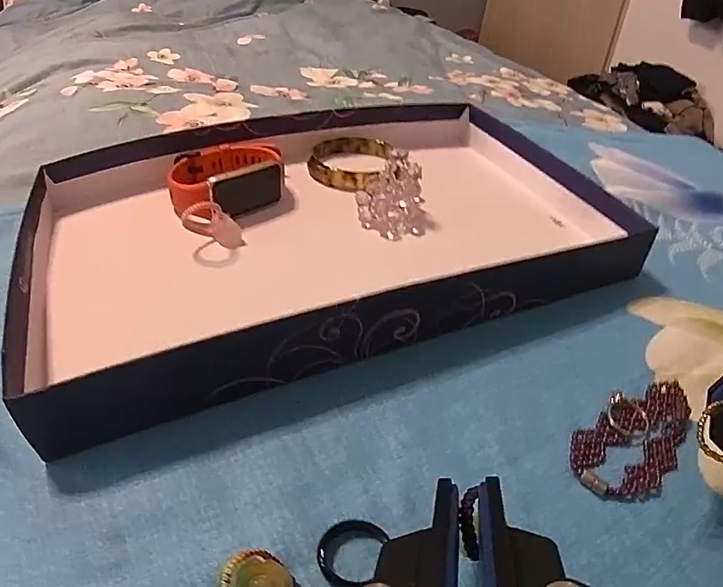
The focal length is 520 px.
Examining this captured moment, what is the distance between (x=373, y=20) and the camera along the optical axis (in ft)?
4.11

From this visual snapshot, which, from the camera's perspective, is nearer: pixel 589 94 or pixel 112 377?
pixel 112 377

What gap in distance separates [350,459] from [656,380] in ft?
0.45

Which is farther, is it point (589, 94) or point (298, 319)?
point (589, 94)

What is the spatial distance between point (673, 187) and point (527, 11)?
2.22m

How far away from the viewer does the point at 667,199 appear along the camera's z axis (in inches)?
13.26

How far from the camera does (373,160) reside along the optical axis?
0.34m

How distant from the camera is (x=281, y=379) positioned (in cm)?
18.2

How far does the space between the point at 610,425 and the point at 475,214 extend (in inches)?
6.02

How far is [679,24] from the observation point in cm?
144.0

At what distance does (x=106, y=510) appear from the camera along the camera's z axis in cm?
13.9

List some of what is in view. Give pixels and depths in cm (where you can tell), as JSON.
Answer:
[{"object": "yellow-green ring", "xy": [256, 582]}, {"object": "orange watch", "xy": [229, 187], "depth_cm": 25.5}, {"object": "crystal bracelet", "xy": [391, 207]}, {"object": "purple beaded bracelet", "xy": [627, 441]}, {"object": "dark blue tray", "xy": [323, 333], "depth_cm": 17.7}, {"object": "small ring", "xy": [225, 230]}]

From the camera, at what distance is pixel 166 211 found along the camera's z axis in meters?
0.27

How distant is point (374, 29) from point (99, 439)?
4.046ft

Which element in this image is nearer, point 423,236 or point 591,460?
point 591,460

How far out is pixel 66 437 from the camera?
148 millimetres

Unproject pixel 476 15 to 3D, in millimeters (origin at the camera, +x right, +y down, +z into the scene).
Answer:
(533, -1497, 2444)

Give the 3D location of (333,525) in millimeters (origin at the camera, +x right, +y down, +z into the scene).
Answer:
(-10, 66, 139)
